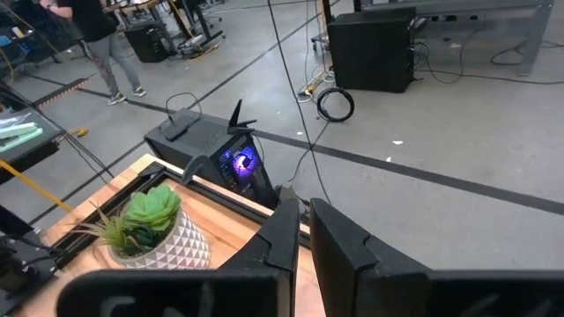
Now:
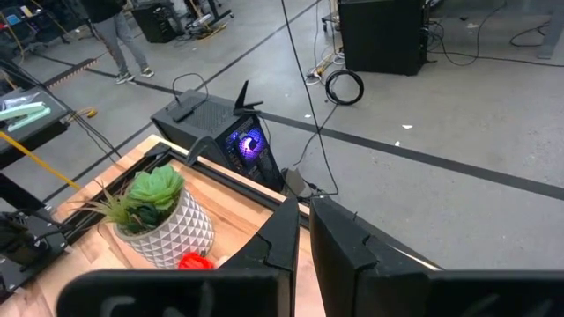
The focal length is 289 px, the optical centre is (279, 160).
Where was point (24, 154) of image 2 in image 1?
[13, 175]
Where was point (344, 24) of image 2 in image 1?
[333, 44]
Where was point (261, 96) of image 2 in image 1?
[253, 114]
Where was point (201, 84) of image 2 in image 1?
[194, 102]
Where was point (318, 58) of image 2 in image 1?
[309, 77]
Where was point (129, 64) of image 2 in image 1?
[120, 84]
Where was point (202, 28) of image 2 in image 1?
[194, 48]
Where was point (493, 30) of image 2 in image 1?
[474, 49]
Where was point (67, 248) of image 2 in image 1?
[57, 273]
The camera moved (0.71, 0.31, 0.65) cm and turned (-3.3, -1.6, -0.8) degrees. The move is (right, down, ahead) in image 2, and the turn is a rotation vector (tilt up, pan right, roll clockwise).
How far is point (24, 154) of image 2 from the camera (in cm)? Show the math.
Same point in image 1: (13, 175)
Lens distortion: small
With the camera's turn undone = (13, 175) rotated by (3.3, 1.6, 0.8) degrees = (28, 155)
Shift in x = 28 - 24 = 4 px, too small to triangulate
Depth by eye ≈ 86.9 cm
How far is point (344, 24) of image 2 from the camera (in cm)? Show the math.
Same point in image 1: (333, 44)
Lens distortion: small
With the camera's turn undone = (333, 44) rotated by (3.3, 1.6, 0.8) degrees = (345, 24)
Shift in x = 345 - 344 = 1 px, too small to triangulate
Depth by eye ≈ 226.2 cm
